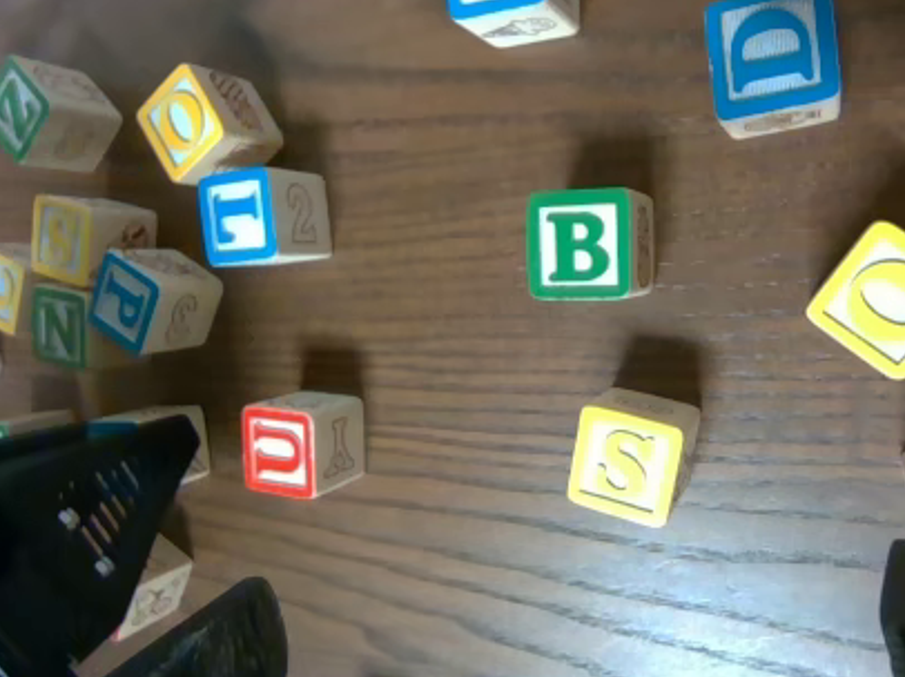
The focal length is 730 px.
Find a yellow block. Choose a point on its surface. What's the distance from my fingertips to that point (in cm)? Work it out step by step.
Where the fingertips would meet: at (556, 620), depth ≈ 9.5 cm
Yellow block: at (627, 459), depth ≈ 20.3 cm
Forward = object depth - fingertip depth = 20.3 - 9.5 = 10.8 cm
Right of the fingertips ≈ 2.0 cm
Down from the fingertips ≈ -0.5 cm
Distance = √(forward² + right² + down²) = √(10.8² + 2.0² + (-0.5)²) = 11.0 cm
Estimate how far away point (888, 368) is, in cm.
17.7
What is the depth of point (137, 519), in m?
0.26
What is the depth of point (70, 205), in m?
0.27
